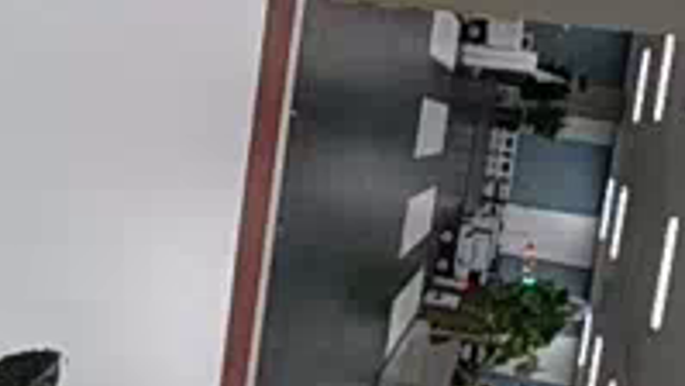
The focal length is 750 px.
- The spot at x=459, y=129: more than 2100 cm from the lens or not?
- No
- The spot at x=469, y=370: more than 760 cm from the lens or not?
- Yes
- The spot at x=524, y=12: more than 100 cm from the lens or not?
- Yes
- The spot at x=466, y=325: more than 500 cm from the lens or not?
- Yes
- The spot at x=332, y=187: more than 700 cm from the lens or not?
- No
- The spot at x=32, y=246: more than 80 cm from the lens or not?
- No
